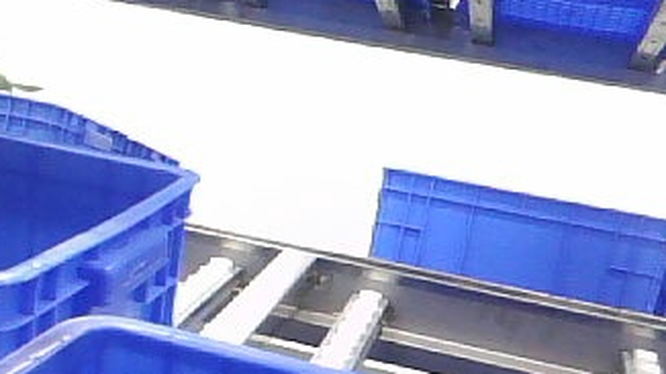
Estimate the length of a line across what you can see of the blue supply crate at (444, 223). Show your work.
Actual size ≈ 42.2 cm
Edges: (379, 212), (664, 267)
Apparent size = √((664 - 379)² + (267 - 212)²) = 290 px
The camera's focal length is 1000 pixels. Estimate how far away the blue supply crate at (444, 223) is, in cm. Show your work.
Depth = focal length · actual size / apparent size = 1000 · 42.2 / 290 = 145.5 cm
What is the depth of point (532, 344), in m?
1.14
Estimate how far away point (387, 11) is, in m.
1.77
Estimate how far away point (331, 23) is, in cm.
190.8
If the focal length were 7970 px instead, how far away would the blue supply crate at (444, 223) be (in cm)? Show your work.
Depth = focal length · actual size / apparent size = 7970 · 42.2 / 290 = 1159.8 cm
